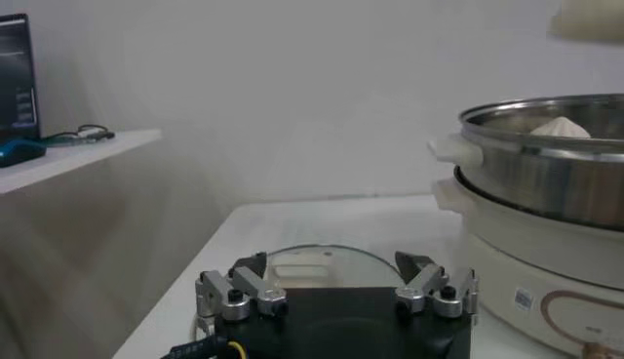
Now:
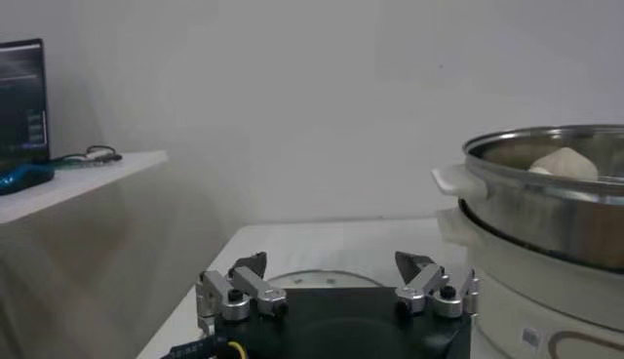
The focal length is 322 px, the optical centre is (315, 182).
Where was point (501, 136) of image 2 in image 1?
[498, 107]
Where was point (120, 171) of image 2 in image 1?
[114, 147]
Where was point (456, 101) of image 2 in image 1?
[453, 76]
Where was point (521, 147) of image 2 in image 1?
[517, 119]
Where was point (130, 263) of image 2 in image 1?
[126, 245]
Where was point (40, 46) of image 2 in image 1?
[25, 21]
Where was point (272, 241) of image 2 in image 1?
[269, 219]
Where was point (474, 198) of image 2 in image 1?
[469, 164]
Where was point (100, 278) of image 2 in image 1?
[98, 260]
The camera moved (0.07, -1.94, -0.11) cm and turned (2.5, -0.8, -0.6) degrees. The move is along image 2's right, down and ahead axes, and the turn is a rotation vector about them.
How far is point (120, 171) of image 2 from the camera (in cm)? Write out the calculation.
In image 1: (114, 147)
Lens distortion: small
With the camera's turn undone = (114, 147) rotated by (-2.5, 0.8, 0.6) degrees = (121, 159)
Shift in y = 159 - 171 = -12 px
Pixels from centre = 159 - 182 = -23 px
Depth = (focal length * move down - pixels from centre * move ahead) / shift = (322 * (-1.94) - (-23) * (-0.11)) / (-12) = (-624.68 - 2.53) / (-12) = -627.21 / (-12) = 52.3 cm
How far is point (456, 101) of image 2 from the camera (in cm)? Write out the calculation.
In image 1: (453, 76)
Lens distortion: small
With the camera's turn undone = (453, 76) rotated by (-2.5, 0.8, 0.6) degrees = (458, 92)
Shift in y = 92 - 101 = -9 px, too small to triangulate
Estimated depth ≈ 65.4 cm
